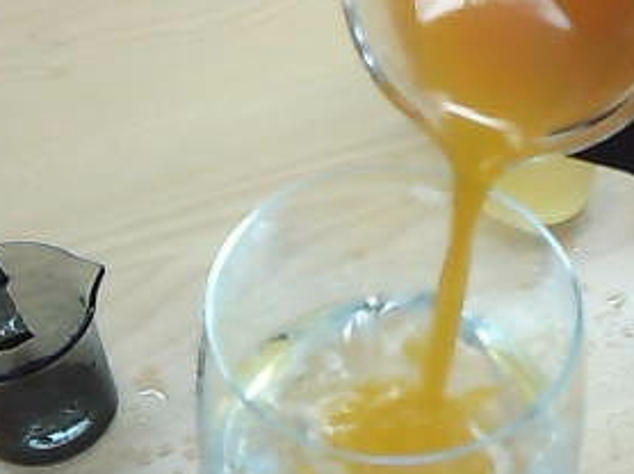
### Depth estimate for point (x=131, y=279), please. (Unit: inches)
17.4in.

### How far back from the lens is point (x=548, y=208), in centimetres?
46.0cm.

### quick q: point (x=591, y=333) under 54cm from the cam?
Yes.

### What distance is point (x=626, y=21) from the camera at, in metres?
Somewhere near 0.176m.

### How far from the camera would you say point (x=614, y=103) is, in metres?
That's 0.178m.

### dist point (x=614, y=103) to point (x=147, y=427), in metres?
Around 0.262m, point to point.

